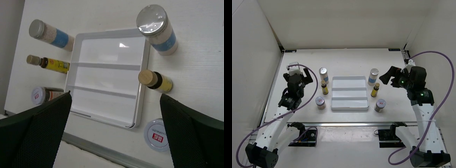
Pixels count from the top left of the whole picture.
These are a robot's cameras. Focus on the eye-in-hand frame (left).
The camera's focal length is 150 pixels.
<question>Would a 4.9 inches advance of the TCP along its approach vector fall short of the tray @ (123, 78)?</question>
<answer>yep</answer>
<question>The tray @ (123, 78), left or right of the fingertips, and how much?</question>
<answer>right: 0.4 inches</answer>
